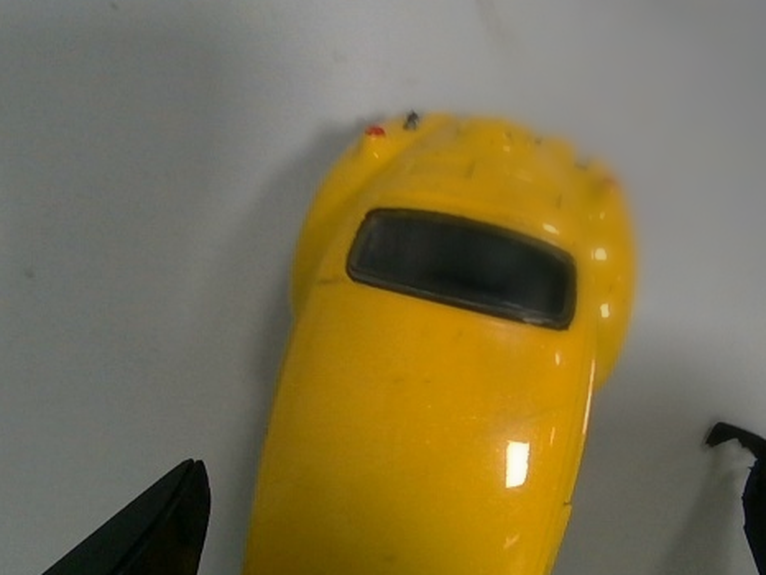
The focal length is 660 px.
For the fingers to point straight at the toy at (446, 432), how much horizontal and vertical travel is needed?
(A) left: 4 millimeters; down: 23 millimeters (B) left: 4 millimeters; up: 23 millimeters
(B) left: 4 millimeters; up: 23 millimeters
